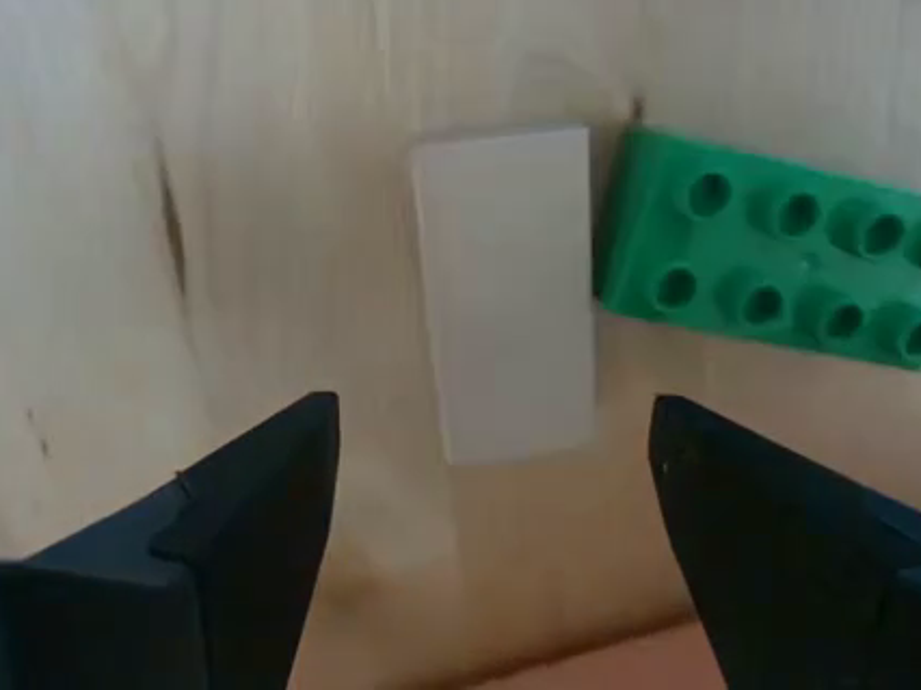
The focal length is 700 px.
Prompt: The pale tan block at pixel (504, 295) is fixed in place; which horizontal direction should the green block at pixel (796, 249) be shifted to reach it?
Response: Left.

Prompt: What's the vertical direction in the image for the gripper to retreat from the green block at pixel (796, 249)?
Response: Down.

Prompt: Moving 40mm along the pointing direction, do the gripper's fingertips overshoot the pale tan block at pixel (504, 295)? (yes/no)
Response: No.

